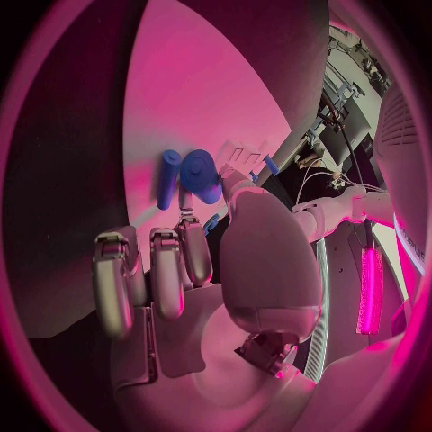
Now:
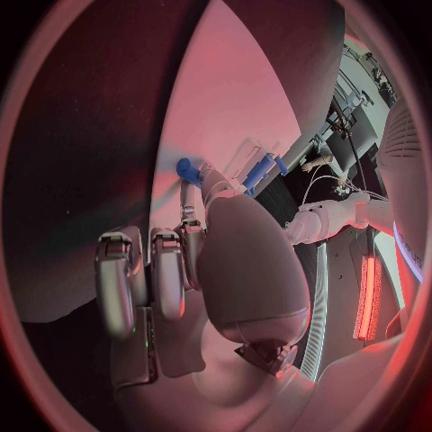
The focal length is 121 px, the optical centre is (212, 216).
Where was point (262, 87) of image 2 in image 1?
[236, 83]
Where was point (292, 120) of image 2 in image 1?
[278, 116]
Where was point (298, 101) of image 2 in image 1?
[283, 95]
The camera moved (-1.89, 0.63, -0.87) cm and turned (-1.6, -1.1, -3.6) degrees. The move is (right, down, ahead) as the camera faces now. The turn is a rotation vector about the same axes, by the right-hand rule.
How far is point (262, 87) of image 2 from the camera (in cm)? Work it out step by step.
In image 1: (236, 83)
Lens distortion: too large to triangulate
Depth ~ 8.2 cm
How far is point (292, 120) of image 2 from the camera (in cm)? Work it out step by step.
In image 1: (278, 116)
Lens distortion: too large to triangulate
Depth ~ 16.6 cm
